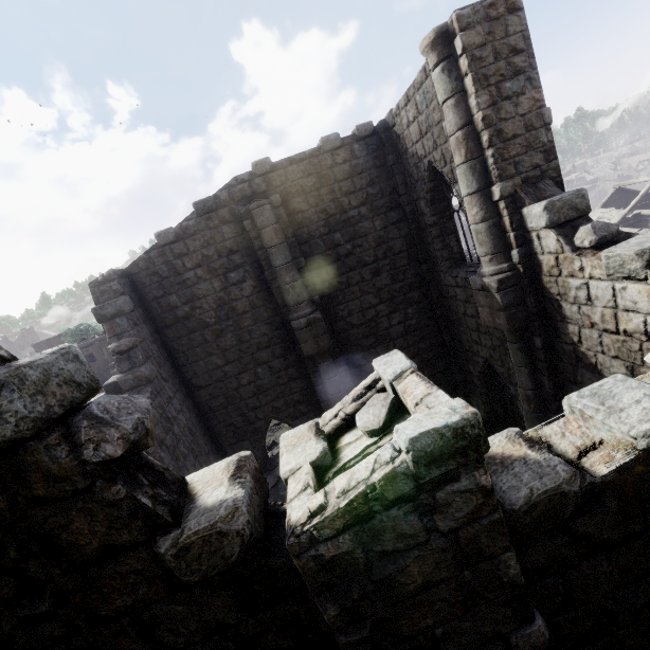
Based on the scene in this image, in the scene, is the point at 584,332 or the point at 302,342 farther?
the point at 302,342

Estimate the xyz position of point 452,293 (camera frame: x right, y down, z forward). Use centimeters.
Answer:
(407, -100, 1077)

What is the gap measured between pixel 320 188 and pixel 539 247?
267 inches

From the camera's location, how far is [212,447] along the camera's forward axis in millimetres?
11782

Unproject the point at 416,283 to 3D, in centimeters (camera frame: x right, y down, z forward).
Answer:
(322, -148, 1188)

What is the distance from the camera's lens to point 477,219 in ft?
23.1

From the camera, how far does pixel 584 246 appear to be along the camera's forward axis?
5.63 metres

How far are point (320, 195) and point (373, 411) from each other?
9.52 meters

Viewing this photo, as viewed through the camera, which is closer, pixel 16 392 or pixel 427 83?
pixel 16 392

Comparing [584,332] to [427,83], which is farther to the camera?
[427,83]

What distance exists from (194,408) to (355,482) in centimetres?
1077

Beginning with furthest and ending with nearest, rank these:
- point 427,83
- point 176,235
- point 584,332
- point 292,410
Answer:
1. point 292,410
2. point 176,235
3. point 427,83
4. point 584,332

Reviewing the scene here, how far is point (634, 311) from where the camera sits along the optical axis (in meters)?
5.13

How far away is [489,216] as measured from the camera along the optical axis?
6.91m

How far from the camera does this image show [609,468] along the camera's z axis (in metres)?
2.71

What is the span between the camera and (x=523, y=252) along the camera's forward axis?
22.2ft

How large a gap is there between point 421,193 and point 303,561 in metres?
10.1

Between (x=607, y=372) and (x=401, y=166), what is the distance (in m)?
7.89

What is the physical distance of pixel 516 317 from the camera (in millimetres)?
7238

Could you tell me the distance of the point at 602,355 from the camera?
6041 millimetres

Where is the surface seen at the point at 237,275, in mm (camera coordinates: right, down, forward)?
(-2852, -1613, 11074)

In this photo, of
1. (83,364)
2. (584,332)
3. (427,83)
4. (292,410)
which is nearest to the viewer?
(83,364)

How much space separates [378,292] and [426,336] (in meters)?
2.44
